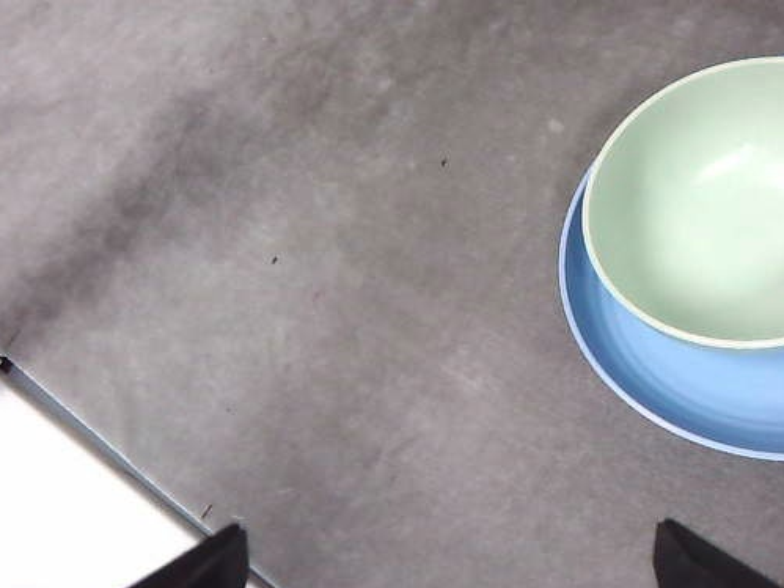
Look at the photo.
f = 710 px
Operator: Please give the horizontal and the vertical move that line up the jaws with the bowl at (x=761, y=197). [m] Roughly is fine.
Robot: Correction is 0.16 m right and 0.03 m up.
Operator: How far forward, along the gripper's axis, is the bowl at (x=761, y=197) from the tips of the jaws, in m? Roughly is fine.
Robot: Looks like 0.26 m.
